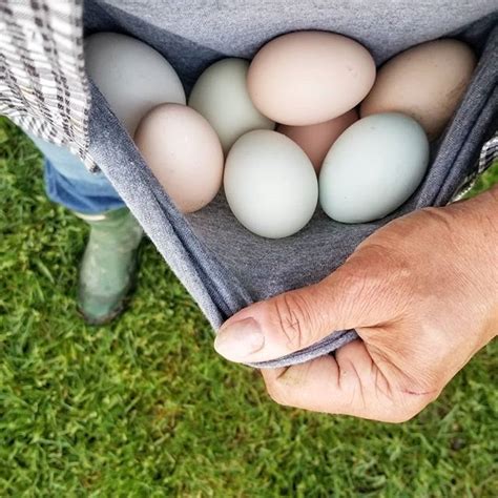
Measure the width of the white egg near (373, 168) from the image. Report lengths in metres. My estimate is 0.041 metres.
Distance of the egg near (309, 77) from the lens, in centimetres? It's about 54.6 centimetres away.
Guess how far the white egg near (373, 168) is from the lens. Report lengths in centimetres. Roughly 54.8 centimetres from the viewpoint.
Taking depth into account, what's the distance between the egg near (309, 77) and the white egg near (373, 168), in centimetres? Close to 4.9 centimetres.
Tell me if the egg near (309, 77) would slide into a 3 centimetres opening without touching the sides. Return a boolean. false
